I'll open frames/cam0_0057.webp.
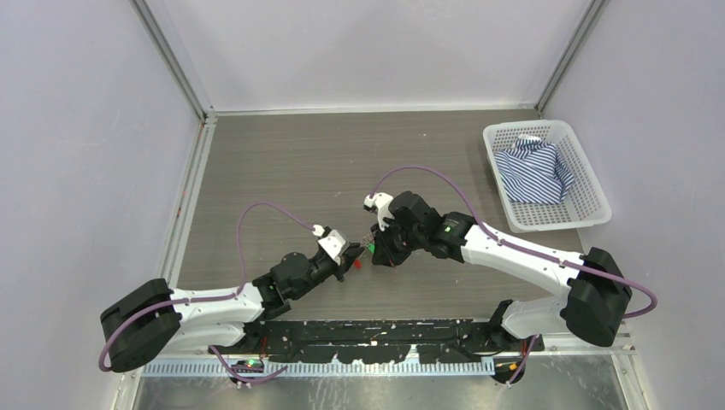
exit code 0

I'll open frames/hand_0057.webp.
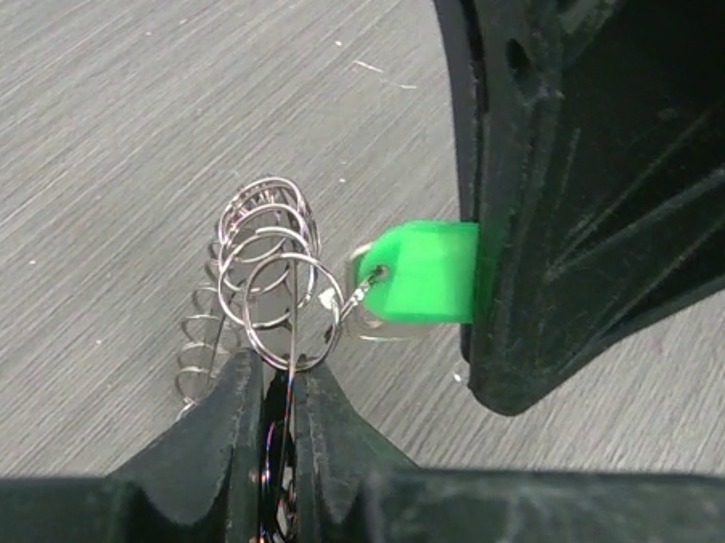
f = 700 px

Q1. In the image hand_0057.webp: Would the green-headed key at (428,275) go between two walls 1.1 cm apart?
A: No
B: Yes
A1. A

